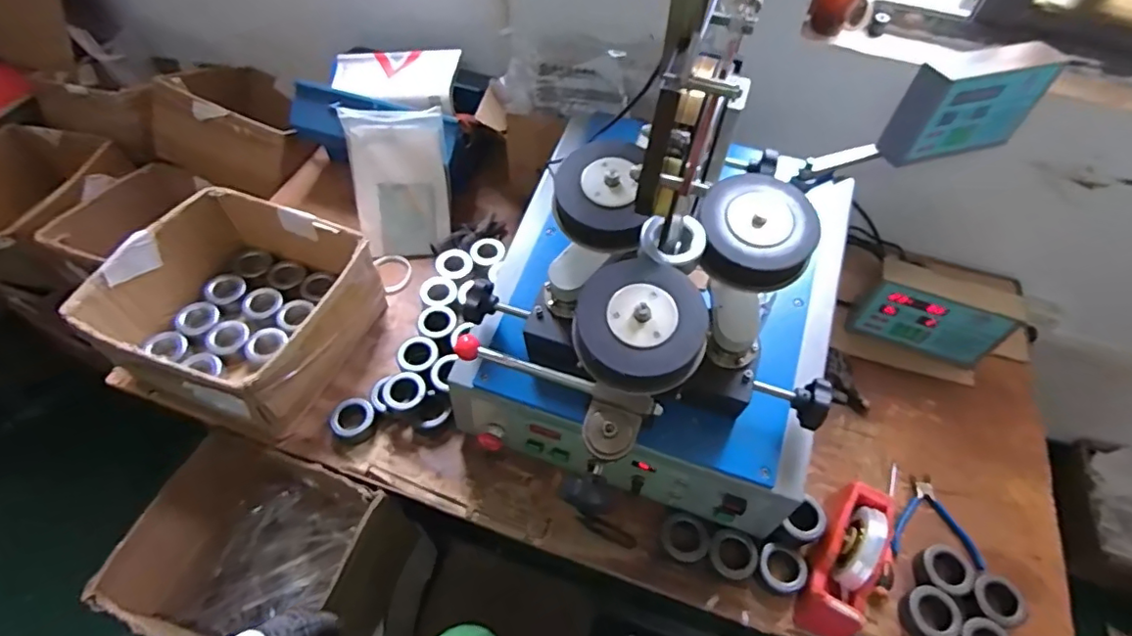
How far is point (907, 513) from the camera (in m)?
0.86
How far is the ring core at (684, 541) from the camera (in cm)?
81.6
